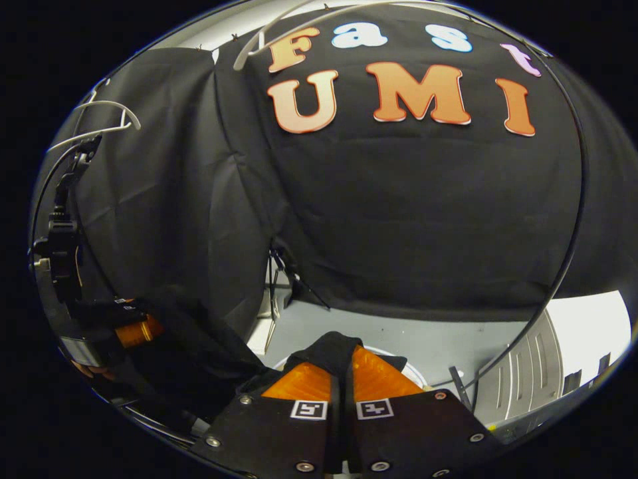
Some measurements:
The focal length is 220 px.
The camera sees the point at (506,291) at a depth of 727 millimeters.
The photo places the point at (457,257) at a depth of 785 millimeters.
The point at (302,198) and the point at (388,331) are 905 millimeters apart.
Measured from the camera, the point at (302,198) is 984 millimeters away.
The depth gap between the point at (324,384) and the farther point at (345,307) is 1108 millimeters.
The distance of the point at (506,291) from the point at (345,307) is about 925 millimeters.
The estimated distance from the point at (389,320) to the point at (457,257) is 560 millimeters.
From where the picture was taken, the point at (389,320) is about 1068 millimeters away.
